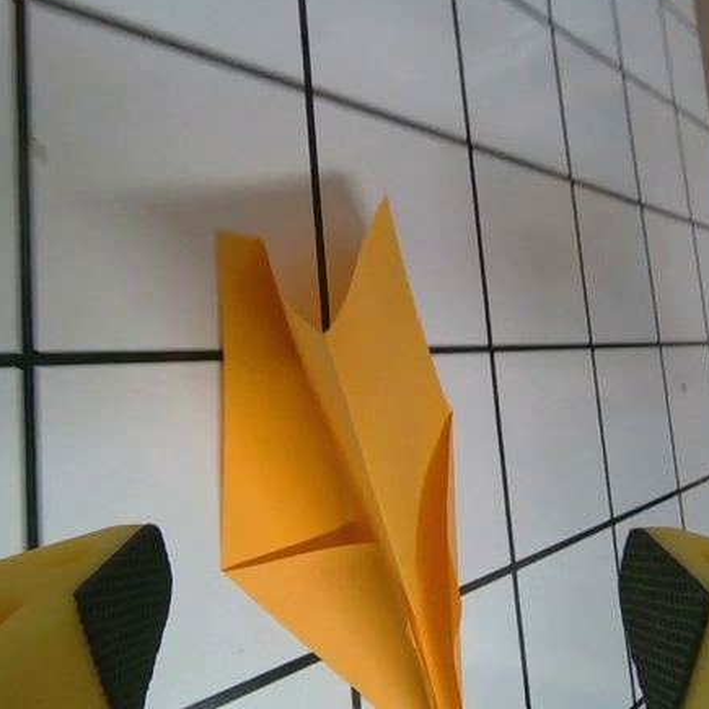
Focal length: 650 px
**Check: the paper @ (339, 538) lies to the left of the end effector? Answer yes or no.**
Yes

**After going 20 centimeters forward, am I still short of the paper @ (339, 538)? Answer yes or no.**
No

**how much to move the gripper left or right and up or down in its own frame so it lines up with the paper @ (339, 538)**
Left 1.8 centimeters, down 9.6 centimeters

